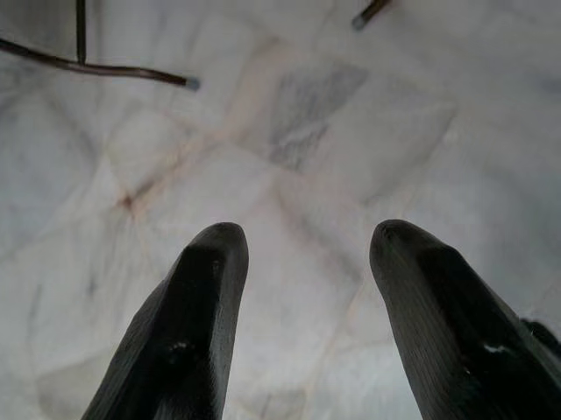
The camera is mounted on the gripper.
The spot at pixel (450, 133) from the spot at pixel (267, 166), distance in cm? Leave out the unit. 37.4
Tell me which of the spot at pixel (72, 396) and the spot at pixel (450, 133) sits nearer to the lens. spot at pixel (450, 133)
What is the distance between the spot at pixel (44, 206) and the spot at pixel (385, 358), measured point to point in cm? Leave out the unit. 88.5
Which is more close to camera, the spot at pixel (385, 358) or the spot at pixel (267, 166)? spot at pixel (385, 358)
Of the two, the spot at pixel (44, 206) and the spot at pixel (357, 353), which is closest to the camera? spot at pixel (357, 353)
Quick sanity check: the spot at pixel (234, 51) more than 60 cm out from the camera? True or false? True.
